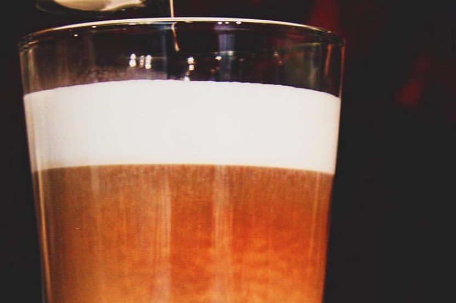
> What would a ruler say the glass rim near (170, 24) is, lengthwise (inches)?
3.2in
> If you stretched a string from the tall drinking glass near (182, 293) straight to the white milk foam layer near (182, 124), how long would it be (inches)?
1.7in
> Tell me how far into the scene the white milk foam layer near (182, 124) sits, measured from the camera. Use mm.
323mm
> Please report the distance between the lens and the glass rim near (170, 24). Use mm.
323mm
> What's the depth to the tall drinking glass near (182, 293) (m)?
0.327m
